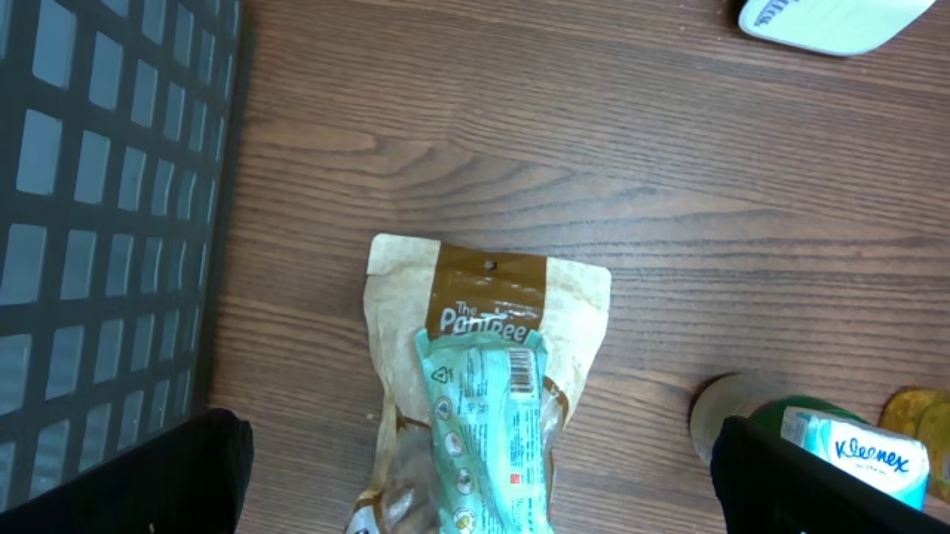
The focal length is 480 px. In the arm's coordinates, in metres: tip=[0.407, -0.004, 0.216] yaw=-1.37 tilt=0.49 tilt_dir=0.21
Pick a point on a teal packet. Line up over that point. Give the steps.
Teal packet: pixel (483, 370)
Going straight down, the gripper lands at: (476, 338)
Offset right in the image ≈ 0.004 m
Offset up in the image ≈ -0.016 m
Image right, in the arm's axes = (cos(yaw), sin(yaw)) = (cos(-1.37), sin(-1.37)) = (0.199, -0.980)
Image up, in the arm's axes = (-sin(yaw), cos(yaw)) = (0.980, 0.199)
Move = offset right × image right + offset up × image up = 0.004 × (0.199, -0.980) + (-0.016) × (0.980, 0.199) = (-0.015, -0.007) m
New position = tip + move = (0.407, -0.004) + (-0.015, -0.007) = (0.392, -0.011) m
Distance to move = √((-0.015)² + (-0.007)²) = 0.017 m
Already lined up (within 0.02 m)? 0.017 < 0.02, so yes
